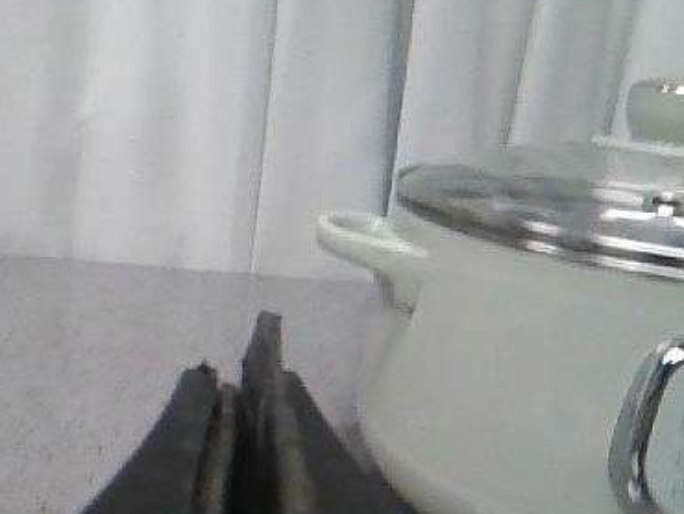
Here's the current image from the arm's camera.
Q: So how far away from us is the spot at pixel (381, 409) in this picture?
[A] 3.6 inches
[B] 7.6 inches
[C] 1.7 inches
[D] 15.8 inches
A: [D] 15.8 inches
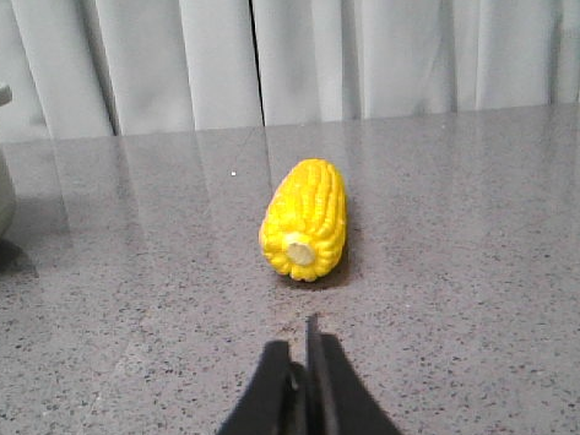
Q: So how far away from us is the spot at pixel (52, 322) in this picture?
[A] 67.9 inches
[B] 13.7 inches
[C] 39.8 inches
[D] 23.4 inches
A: [B] 13.7 inches
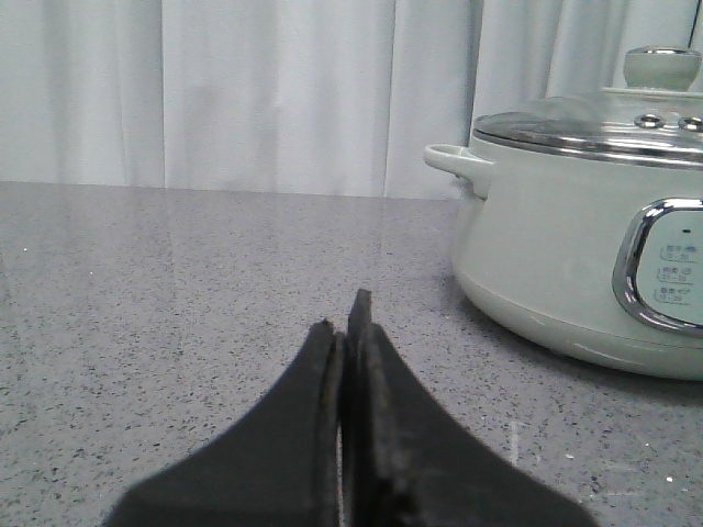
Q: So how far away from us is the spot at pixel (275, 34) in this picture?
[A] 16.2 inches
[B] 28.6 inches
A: [B] 28.6 inches
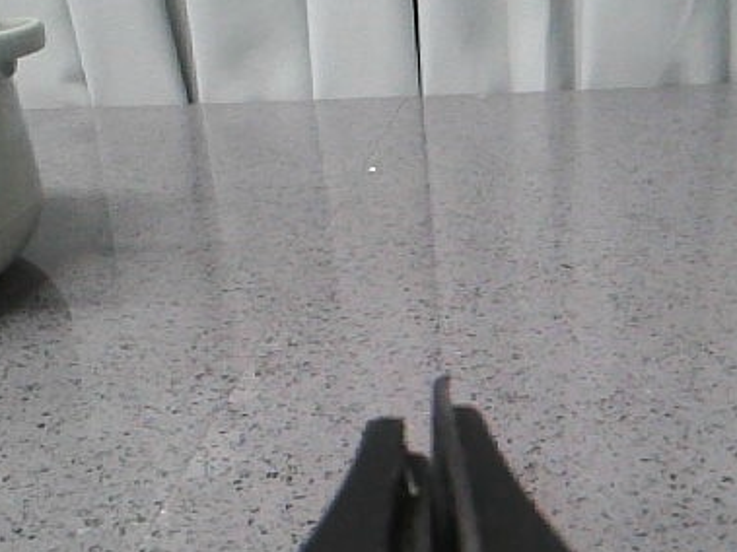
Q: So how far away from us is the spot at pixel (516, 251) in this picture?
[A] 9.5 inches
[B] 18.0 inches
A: [B] 18.0 inches
